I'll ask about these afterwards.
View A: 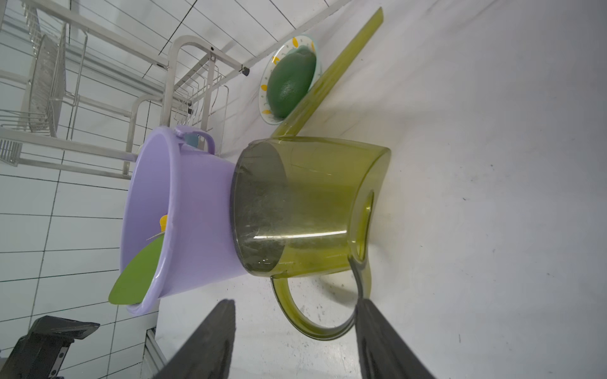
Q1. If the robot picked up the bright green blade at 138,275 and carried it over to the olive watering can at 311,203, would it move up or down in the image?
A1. up

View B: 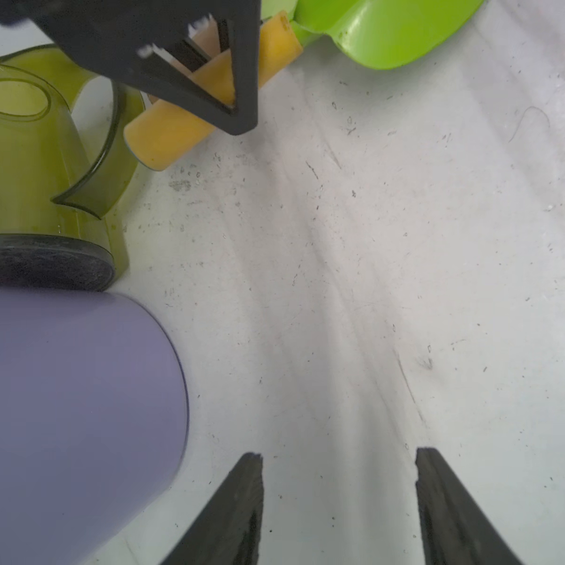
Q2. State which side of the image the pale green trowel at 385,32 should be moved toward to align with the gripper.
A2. left

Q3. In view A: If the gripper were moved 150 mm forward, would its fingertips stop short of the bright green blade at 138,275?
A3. No.

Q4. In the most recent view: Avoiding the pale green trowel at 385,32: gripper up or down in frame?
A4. down

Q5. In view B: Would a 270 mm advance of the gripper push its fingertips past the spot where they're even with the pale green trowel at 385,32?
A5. Yes.

